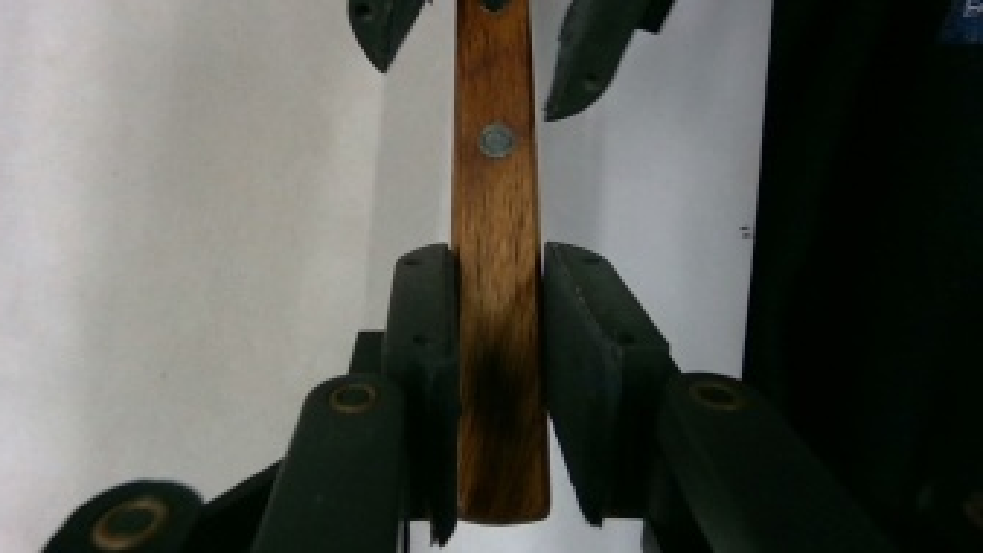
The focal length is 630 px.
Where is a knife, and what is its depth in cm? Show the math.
Position in the image: (498, 237)
Opposite edges: (451, 214), (536, 213)
Span in the image = √((536 − 451)² + (214 − 213)²) = 85 px
Actual span ≈ 1.2 cm
Distance from the camera = focal length × actual span ÷ span in the image = 630 × 1.2 ÷ 85 = 8.9 cm
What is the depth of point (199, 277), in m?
0.164
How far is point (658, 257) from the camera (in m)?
0.148
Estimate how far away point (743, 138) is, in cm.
14.6
